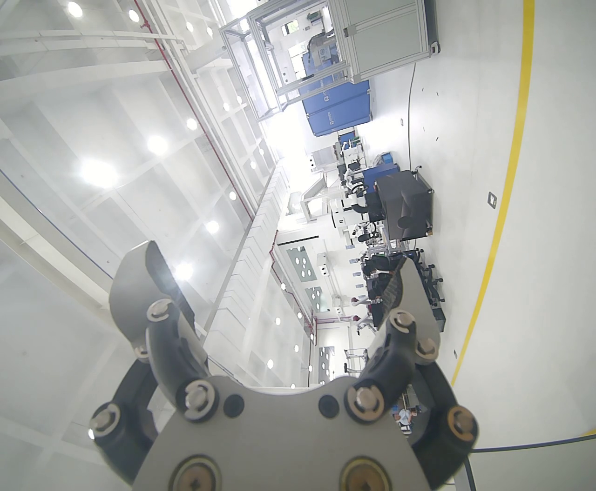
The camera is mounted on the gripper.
Operator: Find the distance between the point at (440, 220) and the camera.
[A] 2.65 metres
[B] 0.67 metres
[C] 1.68 metres
[D] 1.06 metres
Robot: [A]
Operator: Find the depth of the point at (218, 190).
[A] 5.58 metres
[B] 10.72 metres
Robot: [A]
Operator: The point at (181, 200): more than 6 metres from the lens or not?
[A] No
[B] Yes
Robot: [A]
Operator: Say the depth of the point at (450, 200).
[A] 0.77 metres
[B] 1.10 metres
[C] 1.55 metres
[D] 2.20 metres
Robot: [D]
